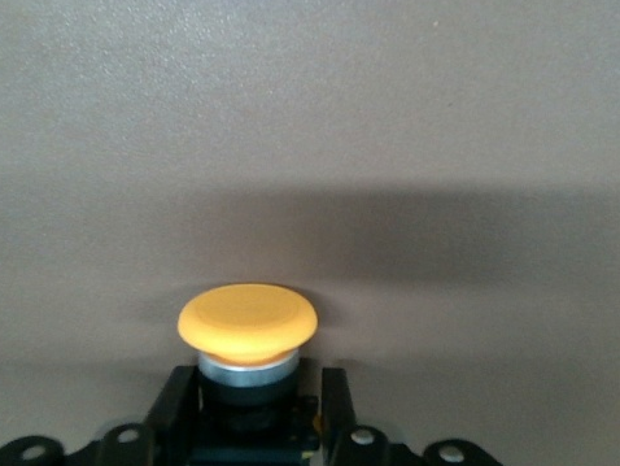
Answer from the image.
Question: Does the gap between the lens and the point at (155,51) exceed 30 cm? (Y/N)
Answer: N

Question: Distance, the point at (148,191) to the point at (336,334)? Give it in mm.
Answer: 75 mm

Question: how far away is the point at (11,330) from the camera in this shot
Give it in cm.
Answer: 16.3 cm

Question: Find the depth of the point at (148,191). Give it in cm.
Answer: 15.4 cm

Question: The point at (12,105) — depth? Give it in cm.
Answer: 15.0 cm

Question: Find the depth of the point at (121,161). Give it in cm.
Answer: 15.3 cm

